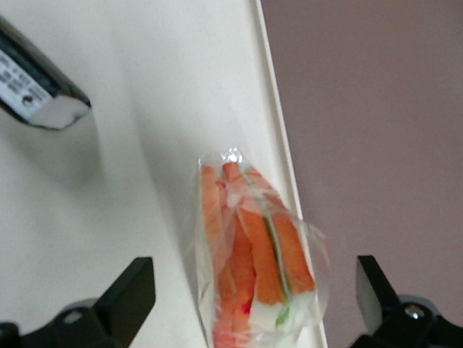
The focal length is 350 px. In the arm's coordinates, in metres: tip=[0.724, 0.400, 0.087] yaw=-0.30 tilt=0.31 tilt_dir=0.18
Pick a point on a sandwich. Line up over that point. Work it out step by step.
Sandwich: at (255, 262)
Where the gripper would land: (258, 259)
Error right in the image ~ -0.003 m
Error up in the image ~ 0.001 m
Image right, in the arm's axes = (cos(yaw), sin(yaw)) = (cos(-0.30), sin(-0.30)) = (0.955, -0.296)
Image up, in the arm's axes = (-sin(yaw), cos(yaw)) = (0.296, 0.955)
Move = error right * image right + error up * image up = -0.003 * (0.955, -0.296) + 0.001 * (0.296, 0.955) = (-0.003, 0.002) m
New position = tip + move = (0.724, 0.400) + (-0.003, 0.002) = (0.721, 0.402) m
Distance to move = sqrt((-0.003)**2 + 0.002**2) = 0.004 m
Lined up already (within 0.02 m)? 0.004 < 0.02, so yes
